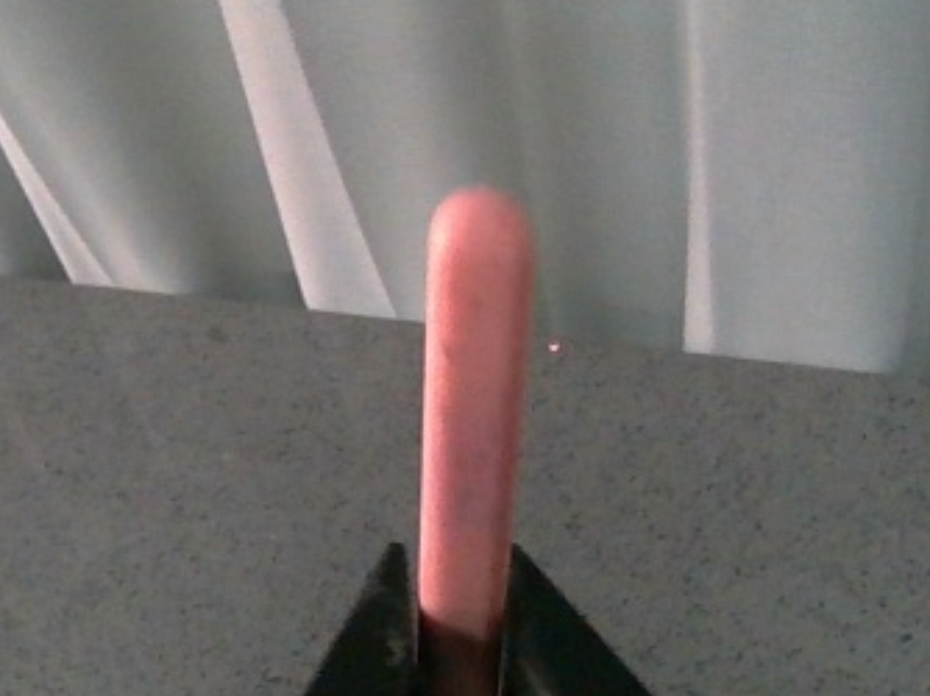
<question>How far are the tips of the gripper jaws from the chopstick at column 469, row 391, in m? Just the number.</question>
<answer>0.026</answer>
